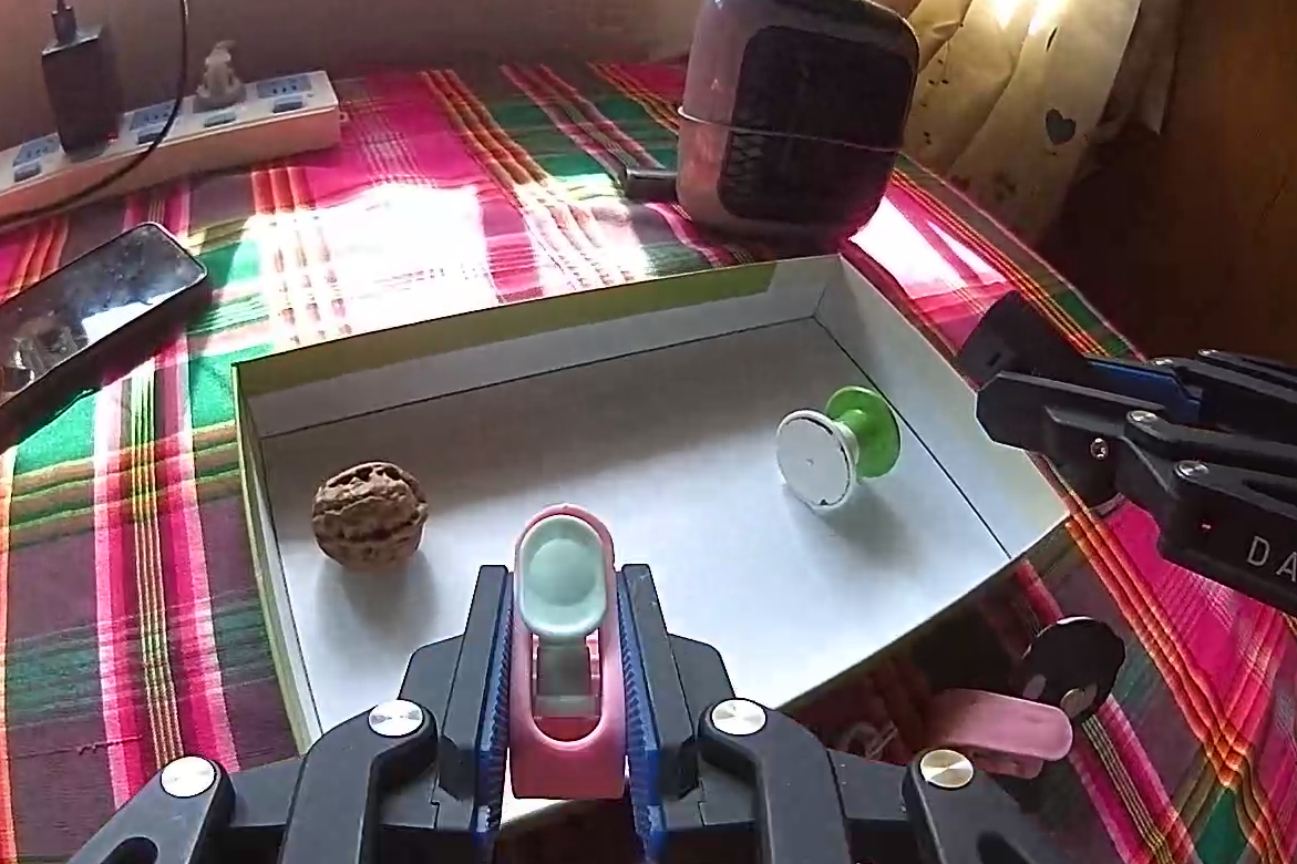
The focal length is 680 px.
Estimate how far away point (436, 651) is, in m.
0.095
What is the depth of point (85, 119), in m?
0.296
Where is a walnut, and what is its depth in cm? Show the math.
Location: (372, 508)
Opposite edges: (311, 514), (428, 514)
Span in pixels = 428 − 311 = 117 px
Real span ≈ 3.2 cm
Depth = focal length × real span / span in pixels = 680 × 3.2 / 117 = 18.6 cm
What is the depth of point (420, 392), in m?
0.229
